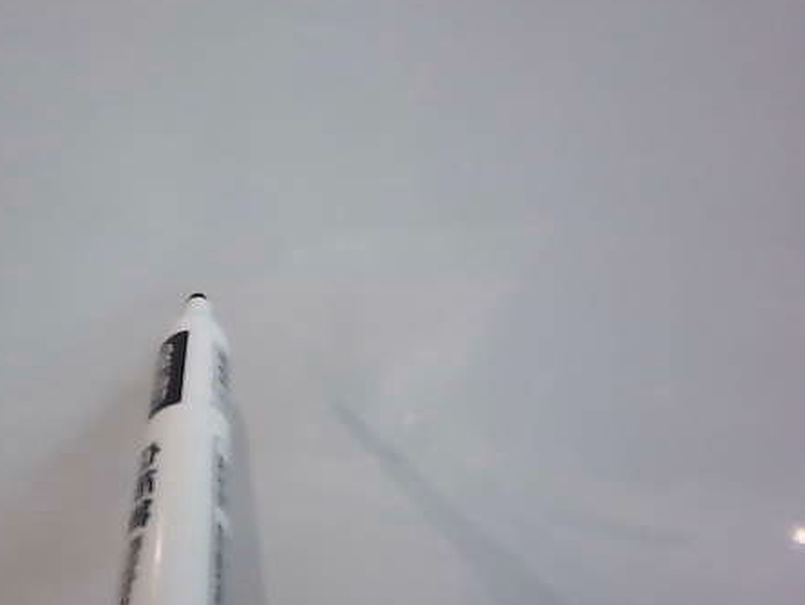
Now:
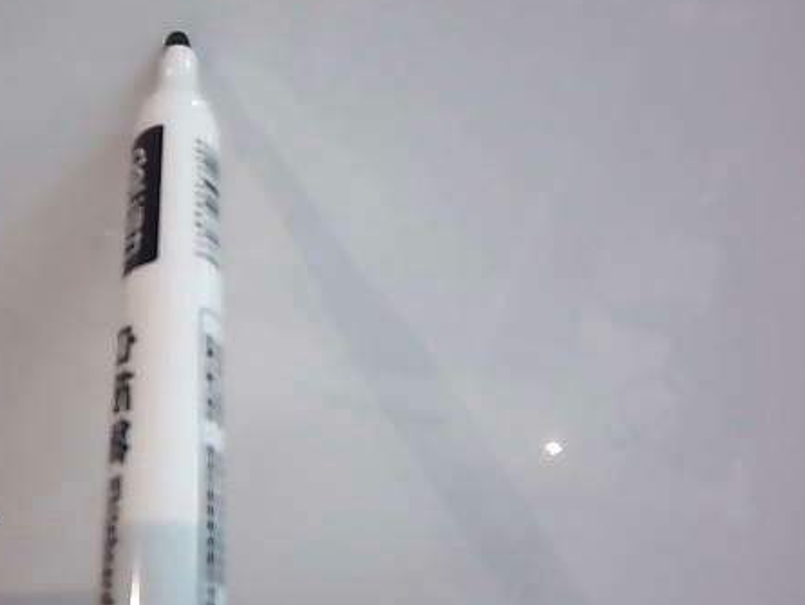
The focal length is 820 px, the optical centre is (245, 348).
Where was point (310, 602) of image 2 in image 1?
out of view
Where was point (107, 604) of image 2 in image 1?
on the gripper
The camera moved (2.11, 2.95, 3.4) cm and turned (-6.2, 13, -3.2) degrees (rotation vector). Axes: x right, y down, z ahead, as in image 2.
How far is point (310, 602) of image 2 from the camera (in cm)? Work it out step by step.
Match in image 1: out of view, so can't triangulate
Depth by eye ≈ 20.7 cm
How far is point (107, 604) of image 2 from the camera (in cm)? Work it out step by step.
Match in image 1: it moves with the camera, so can't triangulate
Depth by eye ≈ 9.3 cm
